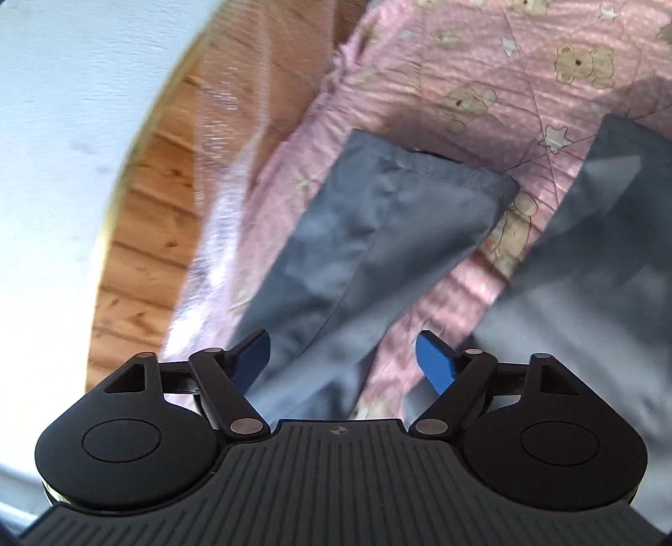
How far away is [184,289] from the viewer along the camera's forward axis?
0.49 m

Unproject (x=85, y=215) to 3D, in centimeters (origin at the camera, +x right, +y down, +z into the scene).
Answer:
(-40.0, -8.3, 36.1)

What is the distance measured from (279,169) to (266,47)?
191 millimetres

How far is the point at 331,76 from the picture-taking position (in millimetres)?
418

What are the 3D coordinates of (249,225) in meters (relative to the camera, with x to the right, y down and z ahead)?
(-0.144, -0.066, 0.469)

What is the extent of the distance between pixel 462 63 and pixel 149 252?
50.8 cm

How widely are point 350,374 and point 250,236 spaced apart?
0.984 feet

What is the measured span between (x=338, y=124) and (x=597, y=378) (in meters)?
0.39

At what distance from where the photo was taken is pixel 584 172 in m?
0.15

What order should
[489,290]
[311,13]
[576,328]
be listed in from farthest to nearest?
1. [311,13]
2. [489,290]
3. [576,328]

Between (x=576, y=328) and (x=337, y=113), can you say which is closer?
(x=576, y=328)

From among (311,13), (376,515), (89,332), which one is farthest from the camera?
(89,332)

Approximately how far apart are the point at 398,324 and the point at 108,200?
1.472 feet

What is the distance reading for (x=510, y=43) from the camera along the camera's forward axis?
21.0cm

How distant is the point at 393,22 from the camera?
357 mm

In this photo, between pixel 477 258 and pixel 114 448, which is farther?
pixel 477 258

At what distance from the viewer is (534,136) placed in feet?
0.60

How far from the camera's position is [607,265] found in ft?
0.41

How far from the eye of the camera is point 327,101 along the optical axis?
0.43m

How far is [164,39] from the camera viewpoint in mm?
300

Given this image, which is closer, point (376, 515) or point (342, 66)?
point (376, 515)

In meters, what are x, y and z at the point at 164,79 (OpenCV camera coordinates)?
(-0.254, -0.269, 0.333)

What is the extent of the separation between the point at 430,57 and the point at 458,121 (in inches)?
4.86
